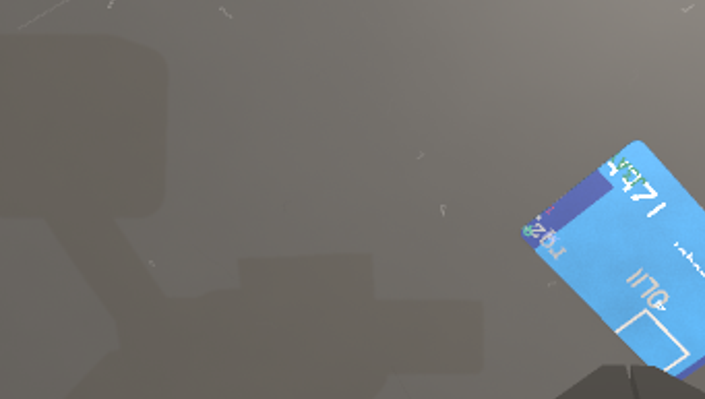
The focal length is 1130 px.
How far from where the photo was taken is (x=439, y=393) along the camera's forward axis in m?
0.42

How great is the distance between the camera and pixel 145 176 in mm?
403

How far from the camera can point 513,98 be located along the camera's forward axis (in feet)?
1.21

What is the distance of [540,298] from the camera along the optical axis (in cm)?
39.9

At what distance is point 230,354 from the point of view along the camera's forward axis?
1.406 feet

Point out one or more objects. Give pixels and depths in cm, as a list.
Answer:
- card (652, 263): 38.6 cm

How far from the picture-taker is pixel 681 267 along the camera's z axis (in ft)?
1.26
